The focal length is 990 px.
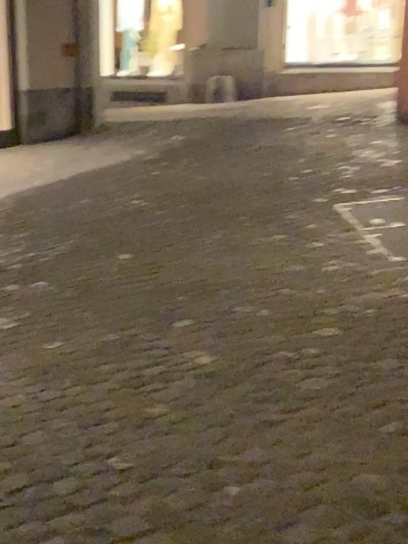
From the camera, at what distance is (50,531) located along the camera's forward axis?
256cm

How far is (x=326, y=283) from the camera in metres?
4.58

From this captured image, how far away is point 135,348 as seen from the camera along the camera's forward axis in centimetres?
390

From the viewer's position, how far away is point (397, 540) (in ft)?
7.88

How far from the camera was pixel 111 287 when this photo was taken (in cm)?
477

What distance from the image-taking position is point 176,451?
298 centimetres

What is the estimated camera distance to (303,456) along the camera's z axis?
2.88 meters
